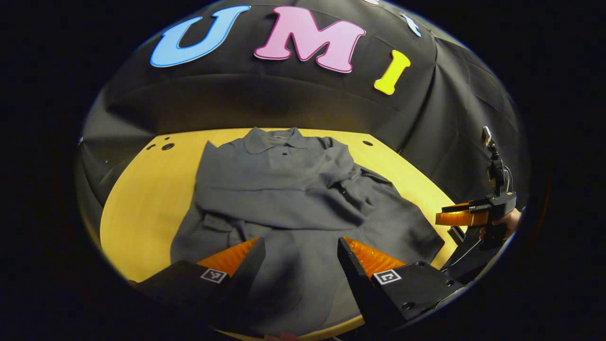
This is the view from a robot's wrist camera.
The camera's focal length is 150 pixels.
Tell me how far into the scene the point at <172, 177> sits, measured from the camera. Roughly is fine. The point at <172, 177> sits 26 cm from the camera.
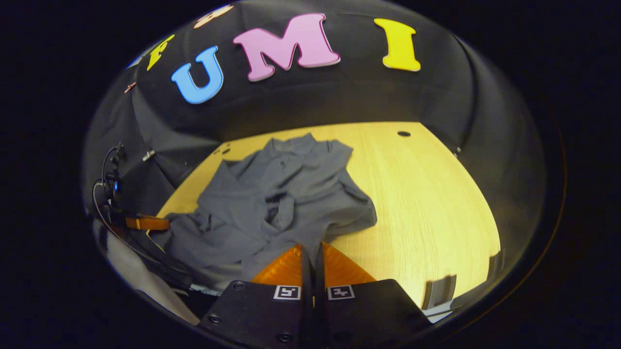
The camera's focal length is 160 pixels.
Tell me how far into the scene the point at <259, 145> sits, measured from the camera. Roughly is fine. The point at <259, 145> sits 67 cm from the camera.
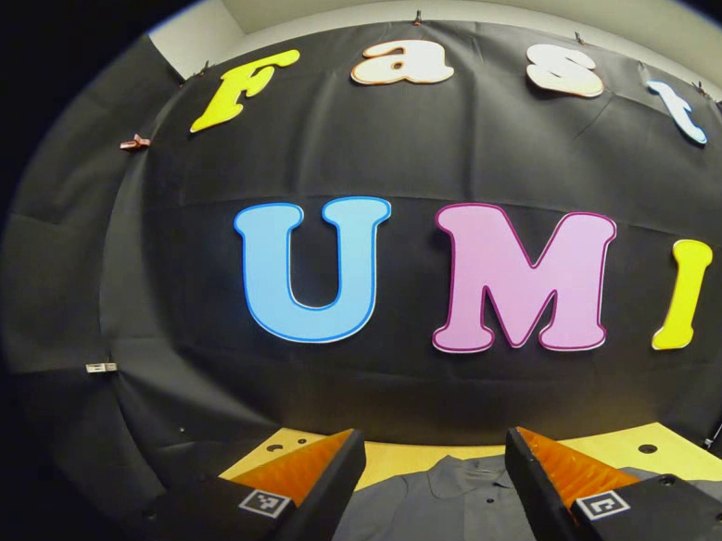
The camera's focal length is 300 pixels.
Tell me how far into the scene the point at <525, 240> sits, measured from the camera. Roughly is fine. The point at <525, 240> sits 48 cm from the camera.
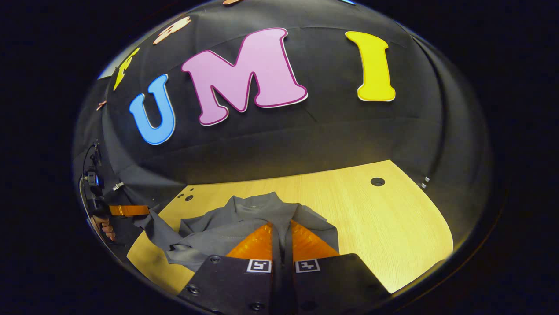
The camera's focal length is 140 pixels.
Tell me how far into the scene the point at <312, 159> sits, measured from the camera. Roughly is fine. The point at <312, 159> sits 54 cm from the camera.
